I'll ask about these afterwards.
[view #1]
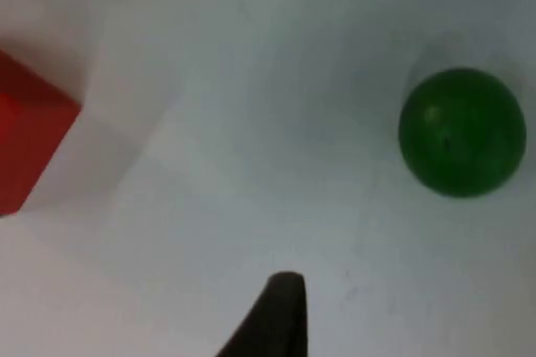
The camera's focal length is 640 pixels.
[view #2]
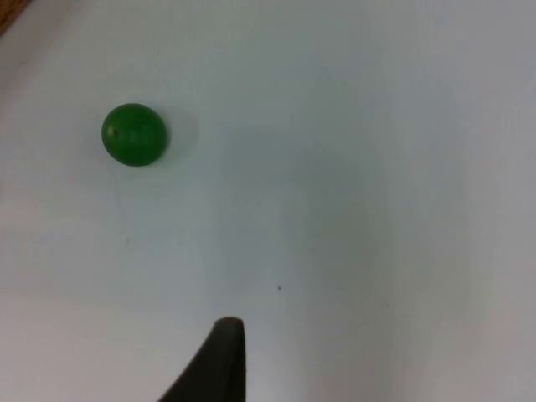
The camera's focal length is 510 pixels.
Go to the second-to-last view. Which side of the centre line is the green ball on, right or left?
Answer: right
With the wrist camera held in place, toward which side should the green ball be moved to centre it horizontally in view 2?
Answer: right
